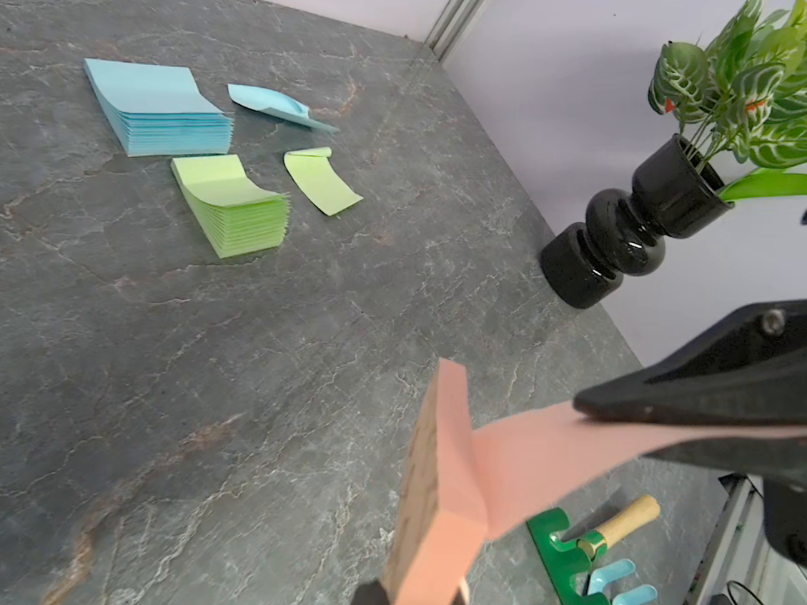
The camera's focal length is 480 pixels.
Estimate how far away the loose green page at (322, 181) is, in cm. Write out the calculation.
Real size ≈ 6.4 cm
Opposite edges: (302, 150), (342, 211)
Size in pixels = √((342 − 302)² + (211 − 150)²) = 73 px
Depth = focal length × real size / size in pixels = 480 × 6.4 / 73 = 42.1 cm
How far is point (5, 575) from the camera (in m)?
0.200
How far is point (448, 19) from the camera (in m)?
0.707
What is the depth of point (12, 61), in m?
0.316
